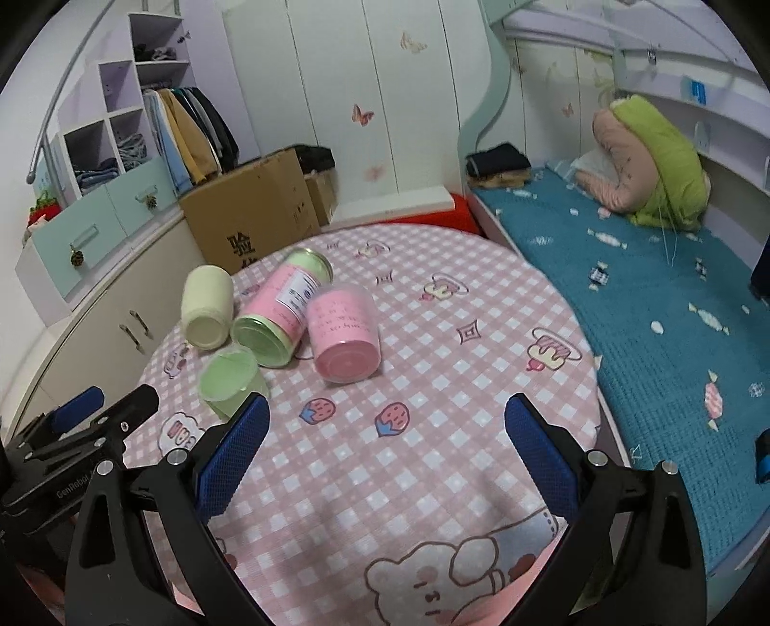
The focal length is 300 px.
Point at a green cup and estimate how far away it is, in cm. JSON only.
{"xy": [231, 374], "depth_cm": 25.0}
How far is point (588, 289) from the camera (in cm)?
67.6
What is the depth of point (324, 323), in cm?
24.5
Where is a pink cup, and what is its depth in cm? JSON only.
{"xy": [340, 311], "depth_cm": 25.0}
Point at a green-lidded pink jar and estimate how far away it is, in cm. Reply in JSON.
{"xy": [271, 324], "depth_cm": 25.9}
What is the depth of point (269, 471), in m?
0.203
